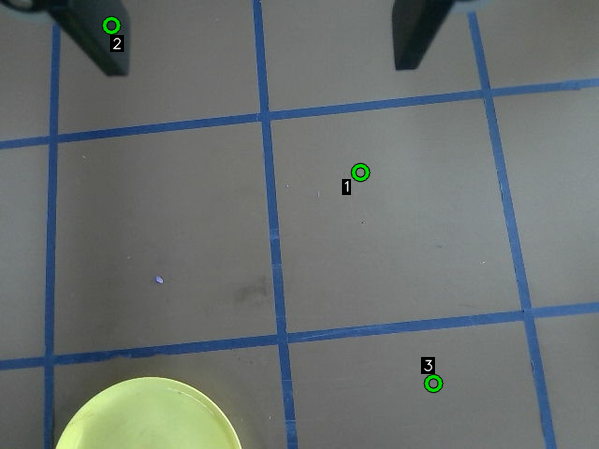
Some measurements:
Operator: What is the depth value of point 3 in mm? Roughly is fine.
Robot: Its depth is about 415 mm.
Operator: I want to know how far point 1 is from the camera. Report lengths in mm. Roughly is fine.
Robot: About 461 mm from the camera.
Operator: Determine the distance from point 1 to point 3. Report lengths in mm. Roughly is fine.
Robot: It comes to 223 mm.
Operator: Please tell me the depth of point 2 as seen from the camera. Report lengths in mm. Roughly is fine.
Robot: It's about 131 mm away.
